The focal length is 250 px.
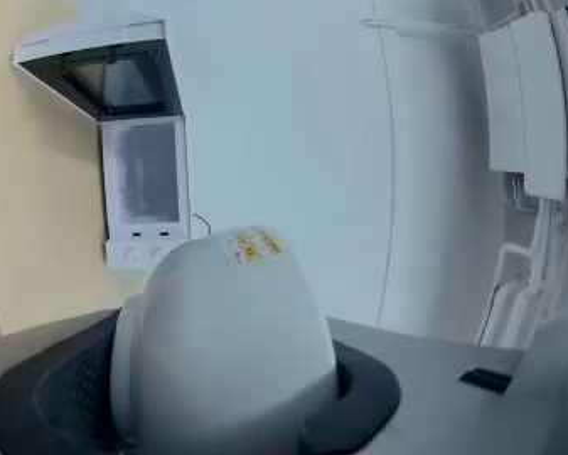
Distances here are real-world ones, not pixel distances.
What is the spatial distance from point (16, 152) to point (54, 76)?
0.137 meters

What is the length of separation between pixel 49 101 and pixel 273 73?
1046mm

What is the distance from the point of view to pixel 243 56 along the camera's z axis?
1.029m

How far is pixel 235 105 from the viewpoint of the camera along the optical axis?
1.077 m

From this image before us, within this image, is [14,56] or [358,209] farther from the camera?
[358,209]

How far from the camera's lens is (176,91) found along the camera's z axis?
1.321ft

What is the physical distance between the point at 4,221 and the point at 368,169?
146.9 centimetres

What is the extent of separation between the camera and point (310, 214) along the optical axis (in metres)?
1.345

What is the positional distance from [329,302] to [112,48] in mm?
1547

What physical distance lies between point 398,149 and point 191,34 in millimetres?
1243

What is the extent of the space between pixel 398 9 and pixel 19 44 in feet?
6.015

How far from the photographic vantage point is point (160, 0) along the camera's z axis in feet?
2.681

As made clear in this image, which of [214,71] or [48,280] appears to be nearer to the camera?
[48,280]

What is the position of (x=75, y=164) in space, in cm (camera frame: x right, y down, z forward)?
(-41.1, -11.9, 38.0)

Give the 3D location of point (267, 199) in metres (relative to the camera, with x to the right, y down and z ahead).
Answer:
(-0.078, -0.133, 1.247)

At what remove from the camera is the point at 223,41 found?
0.978 m

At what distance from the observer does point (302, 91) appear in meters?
1.167

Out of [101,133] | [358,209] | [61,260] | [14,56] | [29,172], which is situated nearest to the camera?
[14,56]

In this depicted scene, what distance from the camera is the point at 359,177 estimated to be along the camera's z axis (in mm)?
1385

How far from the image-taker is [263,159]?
1188mm

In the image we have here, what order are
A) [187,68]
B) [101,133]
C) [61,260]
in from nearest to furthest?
[61,260] < [101,133] < [187,68]

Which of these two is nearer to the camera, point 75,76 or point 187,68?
point 75,76

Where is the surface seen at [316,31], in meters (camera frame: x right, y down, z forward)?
(0.232, -0.962, 1.111)
